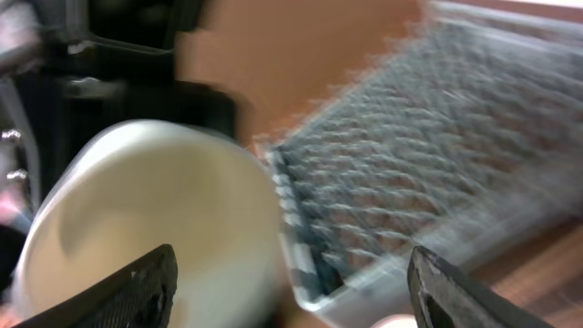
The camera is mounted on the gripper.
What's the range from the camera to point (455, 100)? 50.9cm
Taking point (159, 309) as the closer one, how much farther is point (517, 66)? 36.9cm
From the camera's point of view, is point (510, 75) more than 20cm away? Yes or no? yes
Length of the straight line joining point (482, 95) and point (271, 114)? 58.2cm
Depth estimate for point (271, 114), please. 92.5cm
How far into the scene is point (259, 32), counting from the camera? 78.7cm
